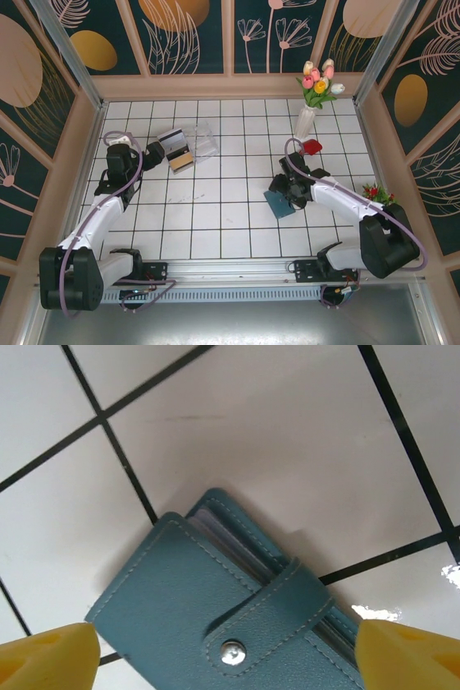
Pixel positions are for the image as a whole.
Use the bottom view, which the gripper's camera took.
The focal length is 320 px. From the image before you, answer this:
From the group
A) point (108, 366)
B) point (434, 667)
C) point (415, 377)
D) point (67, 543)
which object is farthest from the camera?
point (67, 543)

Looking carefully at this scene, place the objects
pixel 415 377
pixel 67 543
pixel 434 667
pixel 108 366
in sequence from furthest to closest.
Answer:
pixel 67 543, pixel 108 366, pixel 415 377, pixel 434 667

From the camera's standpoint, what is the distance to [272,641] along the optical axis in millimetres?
122

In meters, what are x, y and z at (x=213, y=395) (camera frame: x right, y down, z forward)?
(-0.007, -0.046, 0.123)

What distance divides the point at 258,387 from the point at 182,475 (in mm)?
44

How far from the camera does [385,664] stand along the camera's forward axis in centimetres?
7.8

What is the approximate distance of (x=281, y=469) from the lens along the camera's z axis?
123mm

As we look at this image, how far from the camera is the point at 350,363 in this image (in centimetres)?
11.1

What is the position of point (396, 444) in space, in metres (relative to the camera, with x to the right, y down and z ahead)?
(0.057, -0.025, 0.113)

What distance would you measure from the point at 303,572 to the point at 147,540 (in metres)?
0.06

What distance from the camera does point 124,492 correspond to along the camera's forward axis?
0.458 ft

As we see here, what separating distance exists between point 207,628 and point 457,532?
97 millimetres

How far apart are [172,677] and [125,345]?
137 millimetres

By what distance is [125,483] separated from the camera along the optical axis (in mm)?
138

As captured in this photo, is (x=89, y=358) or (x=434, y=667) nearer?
(x=434, y=667)

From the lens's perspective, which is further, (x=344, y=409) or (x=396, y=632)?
(x=344, y=409)

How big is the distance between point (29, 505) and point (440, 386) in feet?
0.58

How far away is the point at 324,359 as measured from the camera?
0.369 ft

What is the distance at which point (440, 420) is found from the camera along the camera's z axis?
108mm

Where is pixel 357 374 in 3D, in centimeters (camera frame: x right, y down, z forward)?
(4.4, -4.9, 11.1)

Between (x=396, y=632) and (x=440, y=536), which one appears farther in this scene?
(x=440, y=536)

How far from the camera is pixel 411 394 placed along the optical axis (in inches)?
4.29
